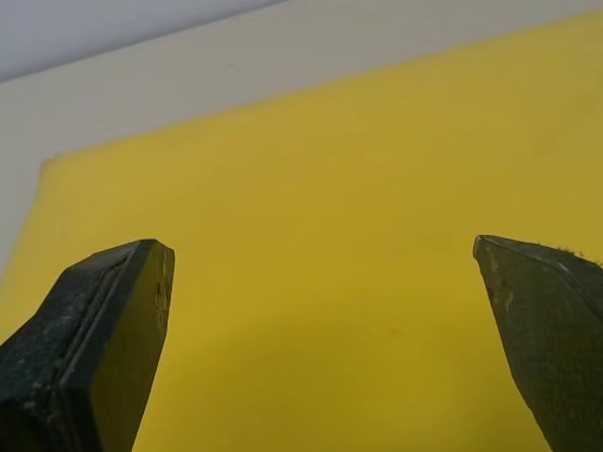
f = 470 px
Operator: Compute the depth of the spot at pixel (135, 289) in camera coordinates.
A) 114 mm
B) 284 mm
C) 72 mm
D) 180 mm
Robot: C
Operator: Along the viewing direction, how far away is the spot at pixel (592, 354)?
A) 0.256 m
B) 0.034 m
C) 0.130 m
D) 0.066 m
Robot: D
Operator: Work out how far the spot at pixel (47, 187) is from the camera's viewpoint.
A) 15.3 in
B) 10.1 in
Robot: B
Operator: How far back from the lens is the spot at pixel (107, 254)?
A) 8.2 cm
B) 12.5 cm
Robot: A
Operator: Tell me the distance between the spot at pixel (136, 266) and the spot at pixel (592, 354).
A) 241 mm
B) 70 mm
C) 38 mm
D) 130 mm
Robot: B
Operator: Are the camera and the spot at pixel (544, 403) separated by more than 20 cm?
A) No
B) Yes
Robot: A
